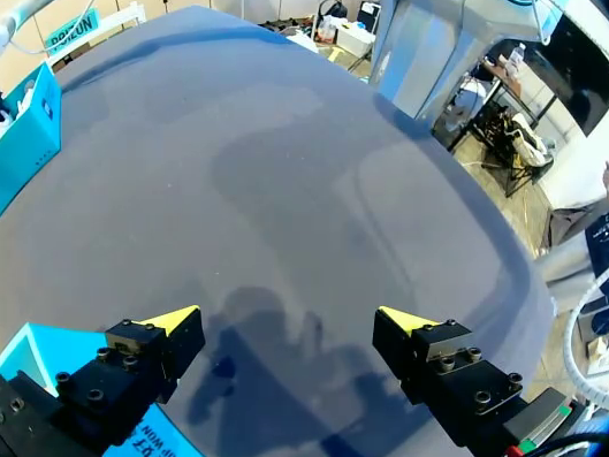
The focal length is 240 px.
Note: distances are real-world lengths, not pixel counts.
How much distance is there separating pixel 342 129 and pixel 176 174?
0.28 meters

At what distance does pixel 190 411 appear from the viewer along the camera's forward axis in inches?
7.80

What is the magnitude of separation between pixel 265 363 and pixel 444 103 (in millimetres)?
918

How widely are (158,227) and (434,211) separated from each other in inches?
16.15

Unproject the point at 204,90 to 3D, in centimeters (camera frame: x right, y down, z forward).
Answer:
(-19.4, -27.1, 39.3)

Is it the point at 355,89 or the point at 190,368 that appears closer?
the point at 190,368

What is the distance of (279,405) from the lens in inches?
8.69

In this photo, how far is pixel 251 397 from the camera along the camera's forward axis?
0.22 metres

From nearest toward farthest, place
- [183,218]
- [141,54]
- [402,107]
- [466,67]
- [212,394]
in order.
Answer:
[212,394]
[183,218]
[141,54]
[466,67]
[402,107]

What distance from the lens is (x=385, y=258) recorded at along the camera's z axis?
310 millimetres

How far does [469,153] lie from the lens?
1.62 meters

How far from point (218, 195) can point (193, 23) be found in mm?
741

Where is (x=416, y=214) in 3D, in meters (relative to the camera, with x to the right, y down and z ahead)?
(0.171, -0.020, 0.345)

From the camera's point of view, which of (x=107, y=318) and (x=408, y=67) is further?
(x=408, y=67)

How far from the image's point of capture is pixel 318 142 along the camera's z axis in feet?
1.22

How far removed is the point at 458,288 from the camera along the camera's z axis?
0.31m

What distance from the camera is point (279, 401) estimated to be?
223 mm

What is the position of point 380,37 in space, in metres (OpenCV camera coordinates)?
(0.284, -0.673, 0.638)

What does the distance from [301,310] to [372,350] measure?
0.335 ft

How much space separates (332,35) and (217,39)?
6.786 feet

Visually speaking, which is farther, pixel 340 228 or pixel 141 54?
pixel 141 54

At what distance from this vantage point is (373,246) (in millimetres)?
314

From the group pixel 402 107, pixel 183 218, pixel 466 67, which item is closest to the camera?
pixel 183 218
